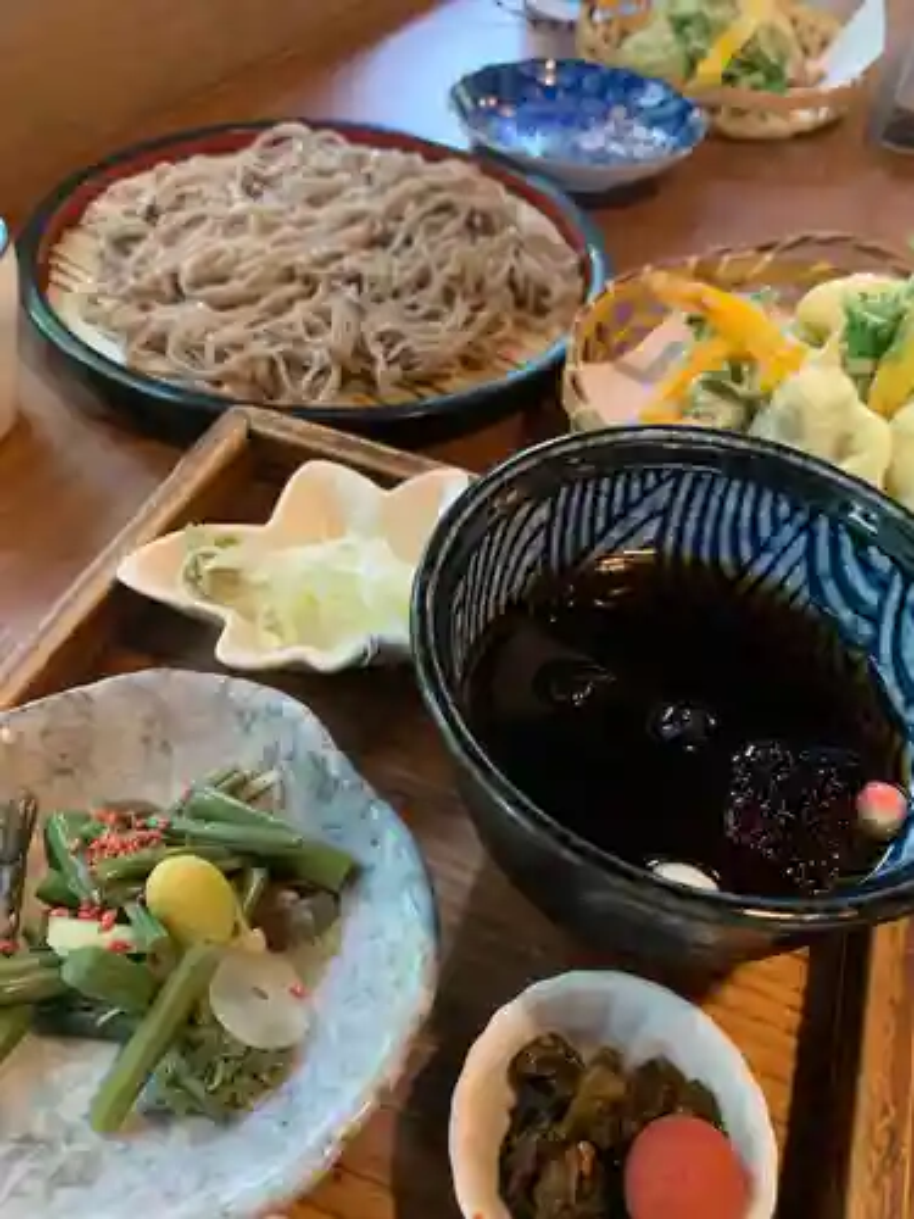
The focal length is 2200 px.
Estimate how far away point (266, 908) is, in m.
0.589
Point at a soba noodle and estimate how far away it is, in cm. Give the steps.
Location: (322, 274)
Edge pixels: (98, 264), (581, 284)
Size in pixels = √((581 - 98)² + (284 - 264)²) = 483 px
Real size ≈ 18.1 cm
Distance = focal length × real size / size in pixels = 2200 × 18.1 / 483 = 82.4 cm
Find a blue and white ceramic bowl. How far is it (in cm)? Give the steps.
Location: (578, 120)
Edge pixels: (452, 101), (703, 137)
Size in pixels = √((703 - 452)² + (137 - 101)²) = 254 px
Real size ≈ 11.1 cm
Distance = focal length × real size / size in pixels = 2200 × 11.1 / 254 = 96.1 cm
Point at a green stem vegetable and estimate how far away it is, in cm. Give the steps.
Location: (152, 1039)
Edge pixels: (96, 1130), (210, 947)
Size in pixels = √((210 - 96)² + (1130 - 947)²) = 216 px
Real size ≈ 5.4 cm
Distance = focal length × real size / size in pixels = 2200 × 5.4 / 216 = 55.0 cm
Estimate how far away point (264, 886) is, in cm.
58.7
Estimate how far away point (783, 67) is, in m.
1.033
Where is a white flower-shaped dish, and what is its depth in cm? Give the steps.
Location: (303, 525)
Edge pixels: (145, 596), (469, 481)
Size in pixels = √((469 - 145)² + (596 - 481)²) = 344 px
Real size ≈ 10.7 cm
Distance = focal length × real size / size in pixels = 2200 × 10.7 / 344 = 68.4 cm
